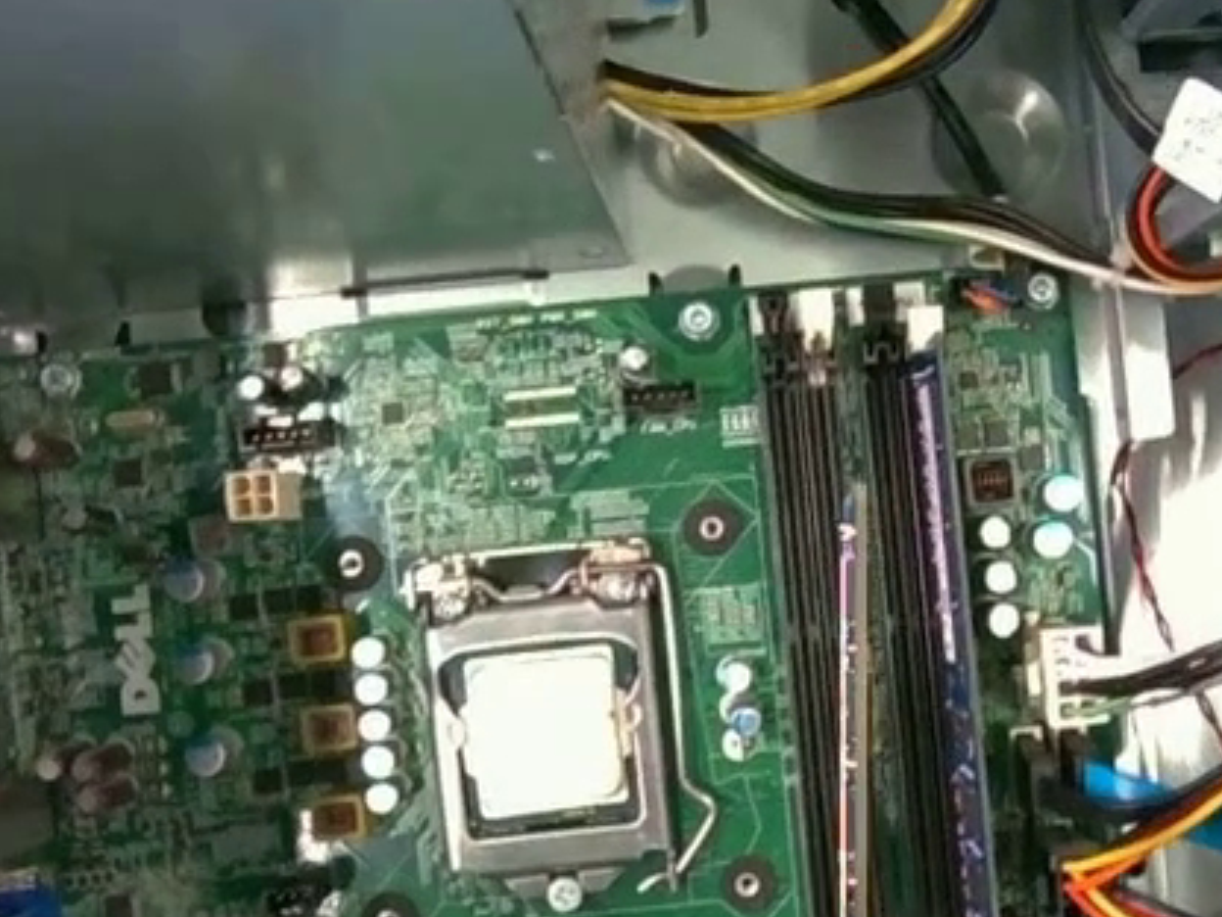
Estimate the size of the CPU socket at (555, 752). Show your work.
Physical size ≈ 6.7 cm
Endpoints: (537, 551), (567, 873)
Size in pixels = √((567 - 537)² + (873 - 551)²) = 323 px
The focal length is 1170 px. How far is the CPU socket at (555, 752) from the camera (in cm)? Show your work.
Depth = focal length · physical size / size in pixels = 1170 · 6.7 / 323 = 24.3 cm
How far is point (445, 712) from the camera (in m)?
0.24
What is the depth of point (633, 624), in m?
0.24
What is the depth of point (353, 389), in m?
0.24
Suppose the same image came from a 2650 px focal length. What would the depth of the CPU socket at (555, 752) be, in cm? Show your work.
Depth = focal length · physical size / size in pixels = 2650 · 6.7 / 323 = 55.0 cm
